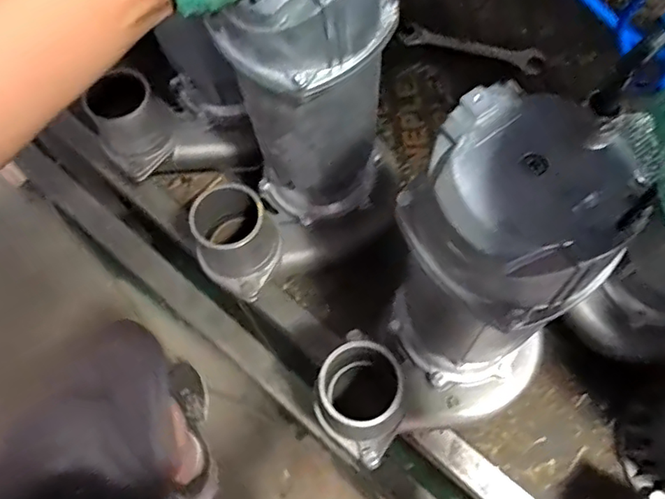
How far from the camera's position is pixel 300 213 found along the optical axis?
2.015 feet

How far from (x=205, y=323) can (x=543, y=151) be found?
485 mm

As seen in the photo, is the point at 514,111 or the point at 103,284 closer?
the point at 514,111

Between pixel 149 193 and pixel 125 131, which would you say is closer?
pixel 125 131

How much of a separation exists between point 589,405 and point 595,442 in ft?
0.130

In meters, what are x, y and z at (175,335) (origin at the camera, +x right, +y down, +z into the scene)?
(-0.432, 0.239, 1.543)

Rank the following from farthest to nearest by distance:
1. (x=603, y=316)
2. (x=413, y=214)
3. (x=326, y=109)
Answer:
(x=603, y=316) → (x=326, y=109) → (x=413, y=214)

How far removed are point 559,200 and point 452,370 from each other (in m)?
0.290

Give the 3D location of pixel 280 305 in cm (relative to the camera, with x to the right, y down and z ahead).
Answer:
(-6.4, 7.0, 68.1)

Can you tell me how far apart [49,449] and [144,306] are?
3.389 feet

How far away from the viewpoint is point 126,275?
1.592m

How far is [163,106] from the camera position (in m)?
0.704

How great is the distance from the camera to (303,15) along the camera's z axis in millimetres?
365

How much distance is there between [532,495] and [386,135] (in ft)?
1.610

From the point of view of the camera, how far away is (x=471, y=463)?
0.593 m

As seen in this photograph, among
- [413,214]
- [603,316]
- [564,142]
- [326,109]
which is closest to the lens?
[564,142]

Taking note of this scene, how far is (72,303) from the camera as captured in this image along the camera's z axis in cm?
153.7

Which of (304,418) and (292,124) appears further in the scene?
(304,418)

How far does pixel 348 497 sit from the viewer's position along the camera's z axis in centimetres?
132.8

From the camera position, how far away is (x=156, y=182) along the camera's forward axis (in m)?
0.759

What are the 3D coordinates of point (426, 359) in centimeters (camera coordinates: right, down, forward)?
(9.4, 11.0, 53.8)

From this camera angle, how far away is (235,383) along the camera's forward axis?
1416 mm

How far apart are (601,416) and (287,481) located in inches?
36.68
